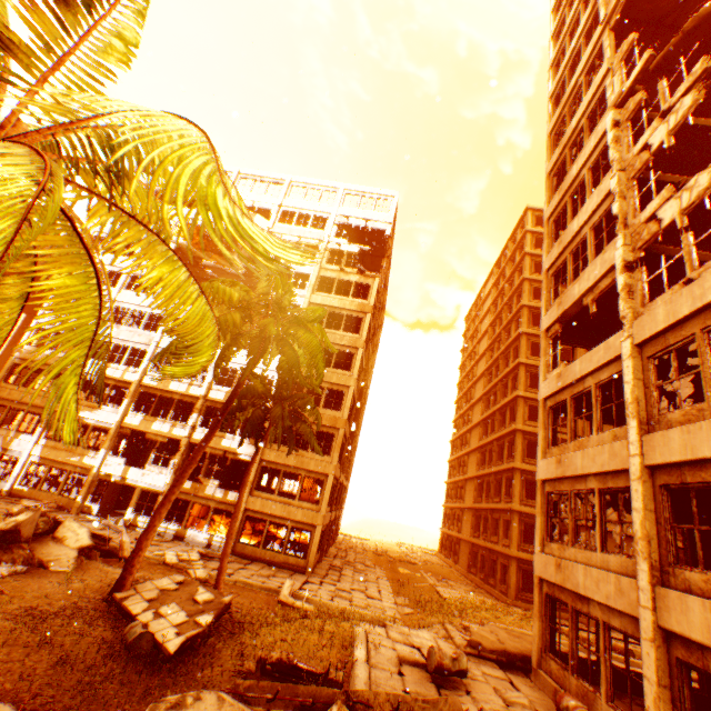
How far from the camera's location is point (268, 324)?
38.2 feet

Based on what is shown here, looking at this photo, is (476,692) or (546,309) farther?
(546,309)

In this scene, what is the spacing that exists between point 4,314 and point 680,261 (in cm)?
1510

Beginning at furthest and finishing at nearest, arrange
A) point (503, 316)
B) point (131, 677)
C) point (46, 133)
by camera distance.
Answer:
1. point (503, 316)
2. point (131, 677)
3. point (46, 133)

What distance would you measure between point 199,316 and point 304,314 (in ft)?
32.3

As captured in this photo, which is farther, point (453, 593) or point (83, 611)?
point (453, 593)

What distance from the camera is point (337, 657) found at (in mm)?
9406

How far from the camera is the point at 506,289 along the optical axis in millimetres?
39969

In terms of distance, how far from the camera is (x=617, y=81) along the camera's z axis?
42.4ft

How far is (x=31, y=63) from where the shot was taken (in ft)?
12.0

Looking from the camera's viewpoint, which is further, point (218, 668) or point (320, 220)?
point (320, 220)

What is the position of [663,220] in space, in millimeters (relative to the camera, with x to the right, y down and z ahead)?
(7852, -3438, 9055)

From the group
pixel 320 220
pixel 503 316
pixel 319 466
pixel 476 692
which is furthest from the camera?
pixel 503 316

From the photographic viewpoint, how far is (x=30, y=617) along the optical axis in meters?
8.74

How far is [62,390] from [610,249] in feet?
44.6

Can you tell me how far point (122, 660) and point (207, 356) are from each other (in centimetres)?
803

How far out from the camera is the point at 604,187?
39.5 feet

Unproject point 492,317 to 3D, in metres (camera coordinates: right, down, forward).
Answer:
(16.41, -4.59, 42.53)

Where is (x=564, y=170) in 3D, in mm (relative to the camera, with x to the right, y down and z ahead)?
(9701, -8569, 16469)

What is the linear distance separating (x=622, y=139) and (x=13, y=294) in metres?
16.2

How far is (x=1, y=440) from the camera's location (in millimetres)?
23875

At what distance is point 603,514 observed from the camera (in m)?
9.23

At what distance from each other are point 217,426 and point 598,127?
59.9 feet
